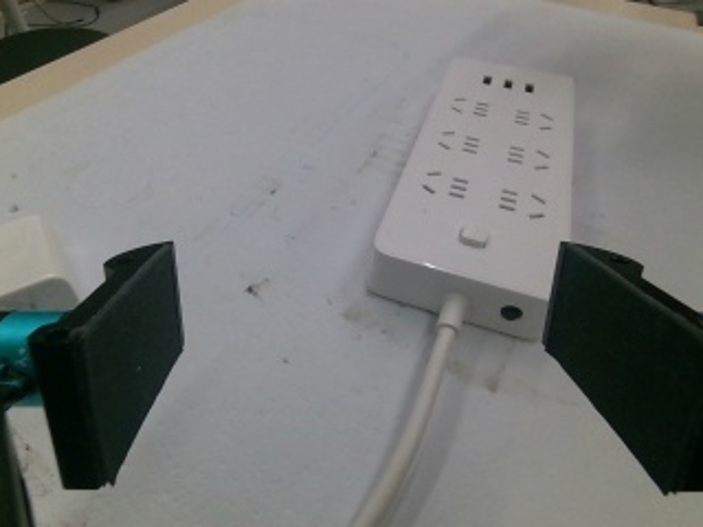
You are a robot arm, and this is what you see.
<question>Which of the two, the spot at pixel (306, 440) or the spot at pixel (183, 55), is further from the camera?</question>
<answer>the spot at pixel (183, 55)</answer>
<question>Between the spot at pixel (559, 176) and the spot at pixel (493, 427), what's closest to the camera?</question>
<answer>the spot at pixel (493, 427)</answer>
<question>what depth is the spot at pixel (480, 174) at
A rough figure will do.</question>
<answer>269 mm</answer>
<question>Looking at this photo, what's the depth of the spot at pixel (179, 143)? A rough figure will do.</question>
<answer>321 mm</answer>
